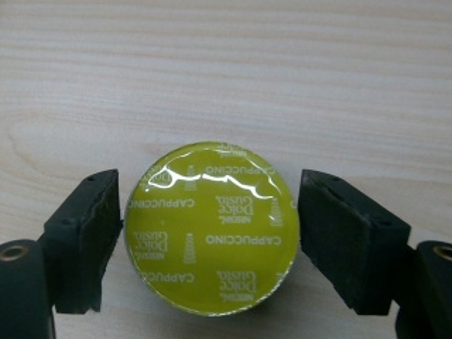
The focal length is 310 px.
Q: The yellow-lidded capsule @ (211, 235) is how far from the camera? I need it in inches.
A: ~3.0 in.
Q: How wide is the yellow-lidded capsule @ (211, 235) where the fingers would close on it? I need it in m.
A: ~0.044 m.
